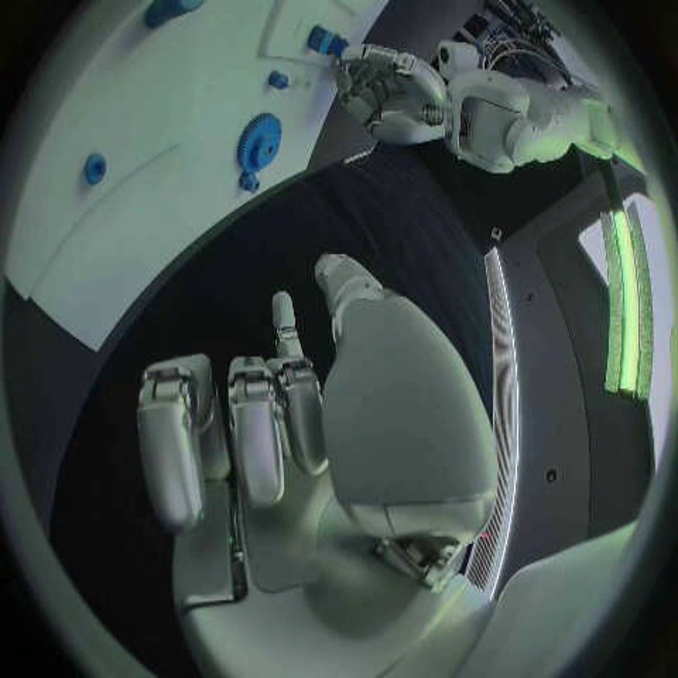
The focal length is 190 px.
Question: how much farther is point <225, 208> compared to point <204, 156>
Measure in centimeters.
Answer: 7.7cm.

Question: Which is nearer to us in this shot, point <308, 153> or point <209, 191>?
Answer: Point <209, 191>.

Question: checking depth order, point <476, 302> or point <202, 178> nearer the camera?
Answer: Point <202, 178>.

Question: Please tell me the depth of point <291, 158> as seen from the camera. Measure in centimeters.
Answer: 23.9cm.

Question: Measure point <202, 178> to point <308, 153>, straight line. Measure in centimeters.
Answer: 20.4cm.

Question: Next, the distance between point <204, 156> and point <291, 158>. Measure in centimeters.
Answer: 16.2cm.

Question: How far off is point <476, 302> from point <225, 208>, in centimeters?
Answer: 217.4cm.

